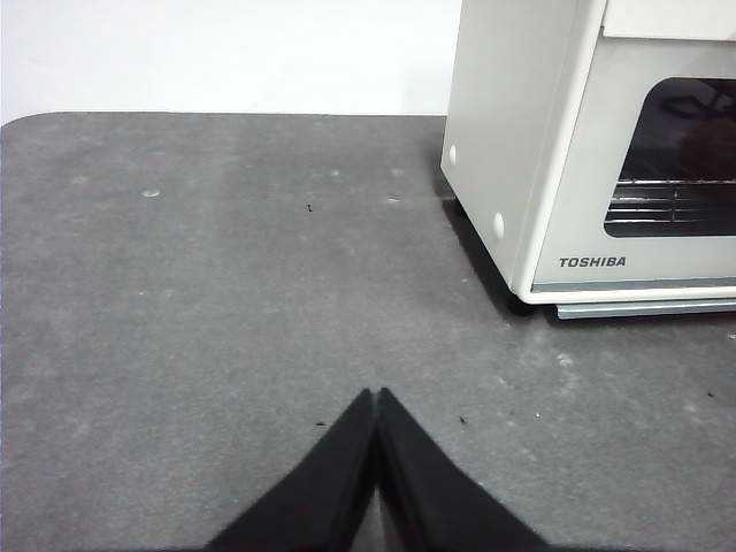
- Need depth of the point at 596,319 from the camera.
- Approximately 353 millimeters.
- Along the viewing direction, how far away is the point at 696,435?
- I'd estimate 272 millimeters.
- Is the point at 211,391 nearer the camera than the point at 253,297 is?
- Yep.
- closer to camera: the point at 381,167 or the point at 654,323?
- Pretty sure it's the point at 654,323.
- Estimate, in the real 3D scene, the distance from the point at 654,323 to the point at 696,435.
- roughly 96 millimeters
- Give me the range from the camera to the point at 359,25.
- The camera is 651 millimeters from the point at 359,25.
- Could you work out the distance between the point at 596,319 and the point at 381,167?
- ~293 millimeters
